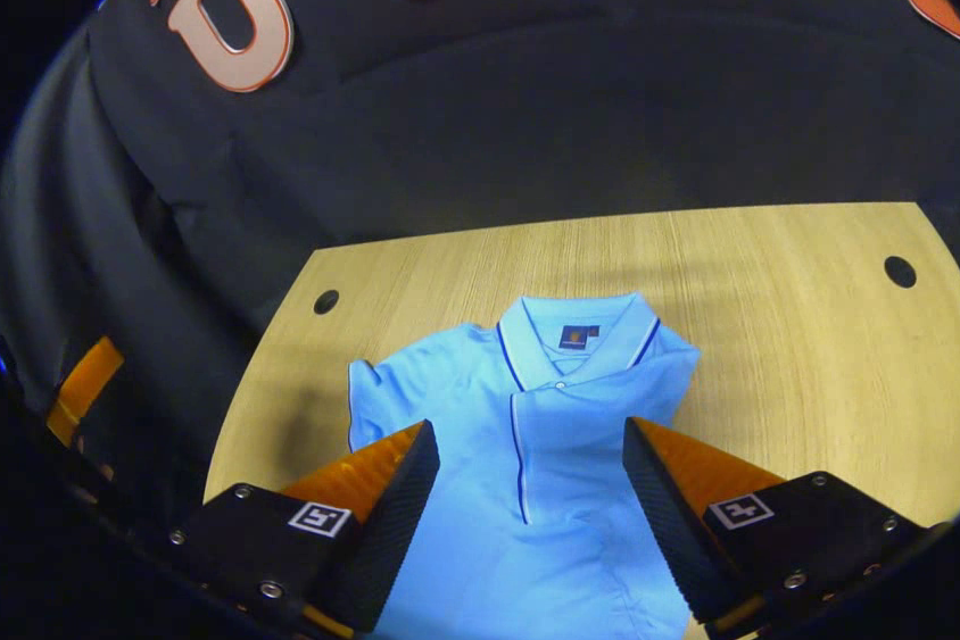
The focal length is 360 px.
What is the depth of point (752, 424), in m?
0.251
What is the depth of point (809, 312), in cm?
30.7
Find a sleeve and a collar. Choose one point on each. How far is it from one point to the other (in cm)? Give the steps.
Sleeve: at (398, 389), depth ≈ 39.0 cm
Collar: at (626, 338), depth ≈ 35.7 cm
Offset across the image ≈ 26.3 cm
Depth offset = 39.0 - 35.7 = 3.3 cm
Total distance = sqrt(offset across the image^2 + depth offset^2) = sqrt(26.3^2 + 3.3^2) = 26.5 cm
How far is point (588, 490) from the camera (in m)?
0.258
